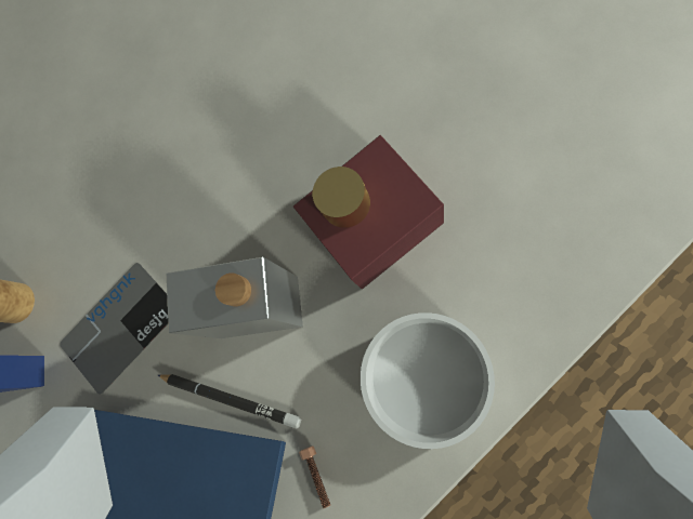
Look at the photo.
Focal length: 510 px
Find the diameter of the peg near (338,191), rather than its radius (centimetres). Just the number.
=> 3
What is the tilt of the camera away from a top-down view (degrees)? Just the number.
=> 15
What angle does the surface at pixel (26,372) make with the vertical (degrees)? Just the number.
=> 0
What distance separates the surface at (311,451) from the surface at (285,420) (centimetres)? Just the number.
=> 3
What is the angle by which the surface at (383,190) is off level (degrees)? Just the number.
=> 0
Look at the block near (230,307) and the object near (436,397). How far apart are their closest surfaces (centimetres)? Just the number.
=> 5
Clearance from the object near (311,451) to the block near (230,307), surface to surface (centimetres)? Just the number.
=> 8
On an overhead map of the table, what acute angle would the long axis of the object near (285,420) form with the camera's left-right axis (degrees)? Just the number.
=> 16
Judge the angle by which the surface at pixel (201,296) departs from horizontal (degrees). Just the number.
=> 0
